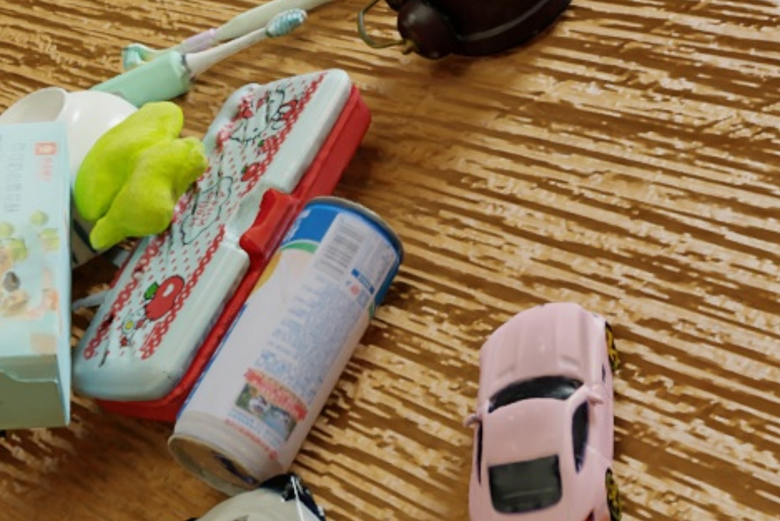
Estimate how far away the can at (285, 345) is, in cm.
67.9
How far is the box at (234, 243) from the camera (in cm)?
74.2
